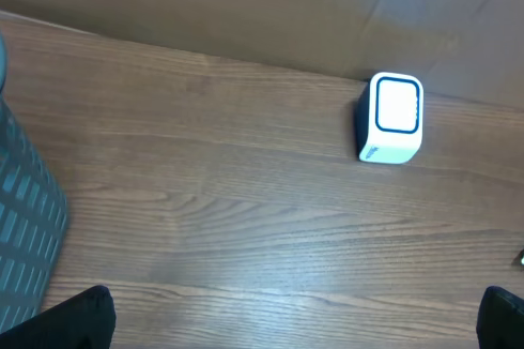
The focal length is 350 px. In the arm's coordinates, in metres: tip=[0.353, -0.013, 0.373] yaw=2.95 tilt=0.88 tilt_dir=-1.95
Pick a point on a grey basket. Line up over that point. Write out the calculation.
Grey basket: at (6, 203)
Spot straight below the gripper: (222, 325)
Offset right in the image ≈ -0.192 m
Offset up in the image ≈ 0.088 m
Image right, in the arm's axes = (cos(yaw), sin(yaw)) = (cos(2.95), sin(2.95)) = (-0.982, 0.190)
Image up, in the arm's axes = (-sin(yaw), cos(yaw)) = (-0.190, -0.982)
Move = offset right * image right + offset up * image up = -0.192 * (-0.982, 0.190) + 0.088 * (-0.190, -0.982) = (0.172, -0.123) m
Target = tip + move = (0.353, -0.013) + (0.172, -0.123) = (0.525, -0.136) m
Distance to move = sqrt(0.172^2 + (-0.123)^2) = 0.211 m
Already lined up (within 0.02 m)? 0.211 >= 0.02, so no
